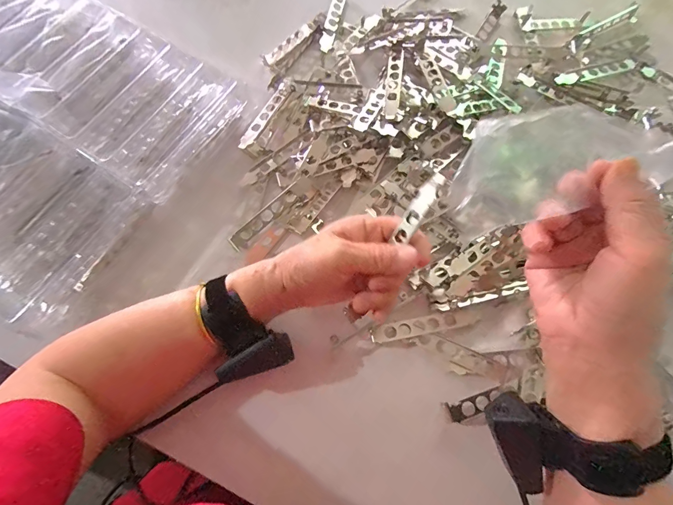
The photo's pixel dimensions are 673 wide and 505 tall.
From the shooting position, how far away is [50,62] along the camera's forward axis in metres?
0.417

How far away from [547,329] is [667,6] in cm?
59.0

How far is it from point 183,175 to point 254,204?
85 mm

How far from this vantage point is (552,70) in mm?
455

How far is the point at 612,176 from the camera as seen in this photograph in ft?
0.708

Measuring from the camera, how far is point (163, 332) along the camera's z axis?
299mm

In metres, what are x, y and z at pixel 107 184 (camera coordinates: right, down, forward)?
(-0.265, -0.079, 0.392)

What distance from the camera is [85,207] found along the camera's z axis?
0.387 meters

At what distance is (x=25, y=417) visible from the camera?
0.823 feet

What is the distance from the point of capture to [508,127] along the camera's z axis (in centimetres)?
20.2

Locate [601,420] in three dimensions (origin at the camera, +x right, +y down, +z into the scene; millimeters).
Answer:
(173, 109, 221)

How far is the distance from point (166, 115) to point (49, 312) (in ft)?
0.802

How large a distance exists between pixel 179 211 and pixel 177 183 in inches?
1.23

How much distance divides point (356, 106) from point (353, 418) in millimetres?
361

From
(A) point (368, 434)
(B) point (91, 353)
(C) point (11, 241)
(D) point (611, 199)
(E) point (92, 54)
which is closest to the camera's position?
(D) point (611, 199)

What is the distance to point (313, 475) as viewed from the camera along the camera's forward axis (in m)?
0.322

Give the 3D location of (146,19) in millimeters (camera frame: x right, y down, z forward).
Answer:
(-309, -379, 550)

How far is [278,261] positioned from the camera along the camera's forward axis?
307mm

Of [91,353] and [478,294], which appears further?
[478,294]

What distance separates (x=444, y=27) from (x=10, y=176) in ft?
1.849

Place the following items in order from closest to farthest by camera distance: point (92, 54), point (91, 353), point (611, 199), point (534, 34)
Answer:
1. point (611, 199)
2. point (91, 353)
3. point (92, 54)
4. point (534, 34)

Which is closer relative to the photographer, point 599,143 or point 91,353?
point 599,143

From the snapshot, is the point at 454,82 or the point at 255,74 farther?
the point at 255,74
